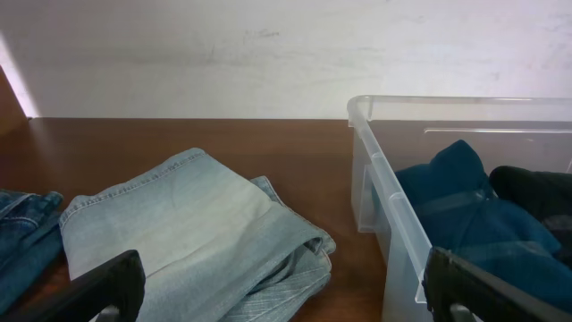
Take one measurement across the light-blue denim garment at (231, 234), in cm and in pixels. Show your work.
True size ≈ 25.7 cm
Endpoints: (62, 234), (327, 234)
Size in the image = 327 - 62 = 265 px
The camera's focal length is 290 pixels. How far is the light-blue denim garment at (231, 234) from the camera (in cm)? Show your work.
Depth = focal length · true size / size in the image = 290 · 25.7 / 265 = 28.1 cm
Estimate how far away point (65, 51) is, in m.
0.549
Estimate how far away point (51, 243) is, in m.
0.294
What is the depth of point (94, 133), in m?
0.552
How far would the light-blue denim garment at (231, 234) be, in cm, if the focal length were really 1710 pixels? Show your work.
Depth = focal length · true size / size in the image = 1710 · 25.7 / 265 = 165.8 cm
